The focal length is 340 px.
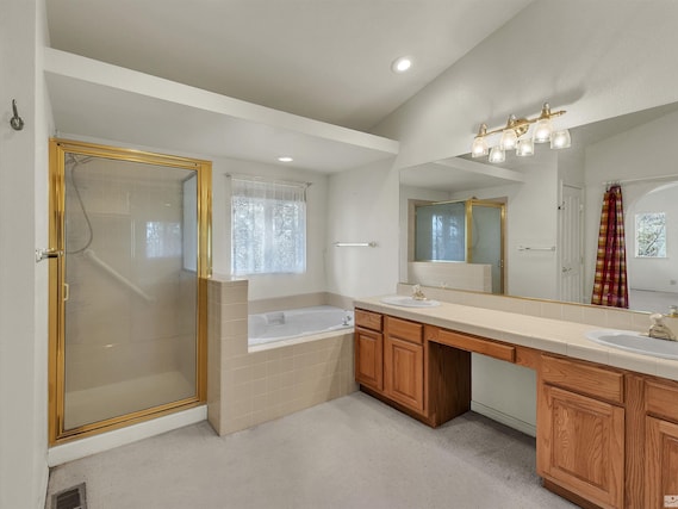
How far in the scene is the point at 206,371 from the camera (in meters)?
2.54

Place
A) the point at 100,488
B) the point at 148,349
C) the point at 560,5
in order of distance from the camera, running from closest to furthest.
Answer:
the point at 100,488
the point at 560,5
the point at 148,349

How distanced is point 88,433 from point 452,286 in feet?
9.09

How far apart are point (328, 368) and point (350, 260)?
1.35 meters

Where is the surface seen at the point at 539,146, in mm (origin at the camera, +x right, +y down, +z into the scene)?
(1333, -724, 2302)

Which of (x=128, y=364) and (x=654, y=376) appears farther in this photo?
(x=128, y=364)

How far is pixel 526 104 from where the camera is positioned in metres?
2.36

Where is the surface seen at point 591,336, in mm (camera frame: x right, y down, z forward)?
(1273, 415, 1748)

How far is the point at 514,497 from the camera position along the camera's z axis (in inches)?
69.4

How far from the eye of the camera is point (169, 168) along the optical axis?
8.27ft

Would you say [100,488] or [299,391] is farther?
[299,391]

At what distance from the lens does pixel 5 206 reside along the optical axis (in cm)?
131

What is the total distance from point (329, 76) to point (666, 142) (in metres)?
2.18

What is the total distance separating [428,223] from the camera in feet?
10.0

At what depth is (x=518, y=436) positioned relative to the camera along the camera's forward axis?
235cm

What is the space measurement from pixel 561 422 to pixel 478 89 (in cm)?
229

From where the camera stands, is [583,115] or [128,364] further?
[128,364]

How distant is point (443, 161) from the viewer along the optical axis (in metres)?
2.86

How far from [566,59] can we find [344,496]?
2.84 m

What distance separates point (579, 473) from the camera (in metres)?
1.64

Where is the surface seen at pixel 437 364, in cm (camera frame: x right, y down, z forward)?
(70, 78, 242)

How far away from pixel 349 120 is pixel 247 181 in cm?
120

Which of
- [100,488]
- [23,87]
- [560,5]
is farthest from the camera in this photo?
[560,5]
